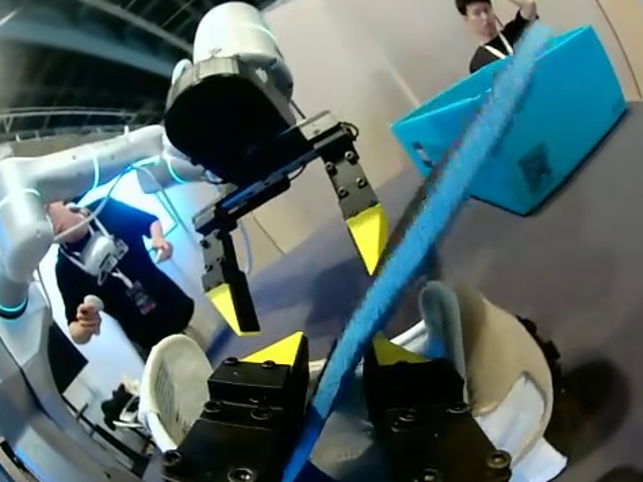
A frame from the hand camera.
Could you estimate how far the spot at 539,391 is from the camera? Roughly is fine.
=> Estimated at 7 cm.
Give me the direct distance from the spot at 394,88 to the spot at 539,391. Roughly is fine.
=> I'd say 179 cm.
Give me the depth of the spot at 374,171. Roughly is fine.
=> Looks like 158 cm.
